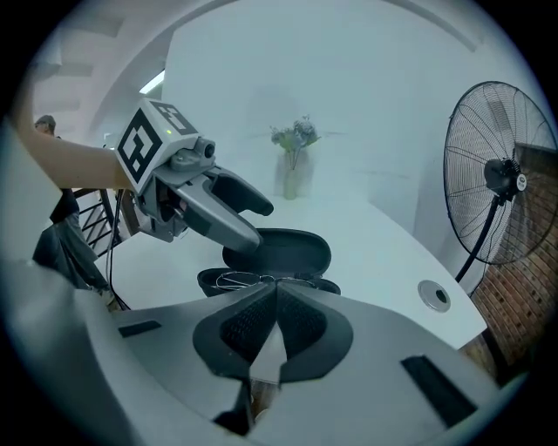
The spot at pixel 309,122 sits 0.365 metres from the camera.
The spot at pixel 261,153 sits 0.567 metres from the camera.
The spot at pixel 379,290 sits 0.150 metres from the camera.
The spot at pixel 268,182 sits 0.614 metres from the camera.
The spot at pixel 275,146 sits 0.543 metres from the camera.
